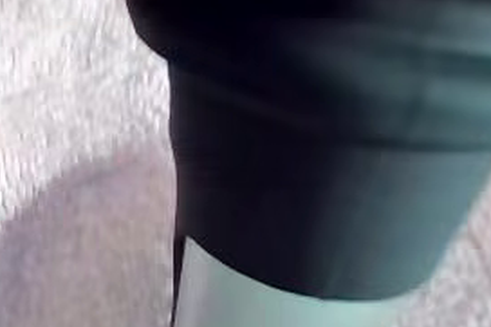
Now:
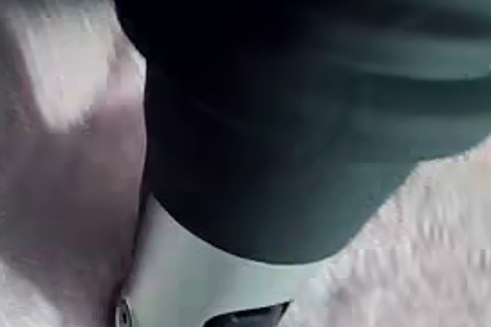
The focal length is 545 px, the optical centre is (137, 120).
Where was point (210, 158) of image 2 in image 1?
on the gripper
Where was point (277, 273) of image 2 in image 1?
on the gripper
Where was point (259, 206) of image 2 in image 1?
on the gripper
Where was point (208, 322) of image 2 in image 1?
on the gripper
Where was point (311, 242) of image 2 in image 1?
on the gripper
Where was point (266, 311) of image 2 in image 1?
on the gripper
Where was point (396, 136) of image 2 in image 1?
on the gripper
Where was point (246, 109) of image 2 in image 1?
on the gripper
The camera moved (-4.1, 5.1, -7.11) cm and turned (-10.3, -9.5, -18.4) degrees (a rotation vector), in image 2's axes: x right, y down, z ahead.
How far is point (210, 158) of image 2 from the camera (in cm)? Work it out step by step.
Same point in image 1: it moves with the camera, so can't triangulate
Depth by eye ≈ 7.0 cm
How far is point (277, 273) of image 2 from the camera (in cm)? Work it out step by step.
Same point in image 1: it moves with the camera, so can't triangulate
Depth by eye ≈ 7.8 cm
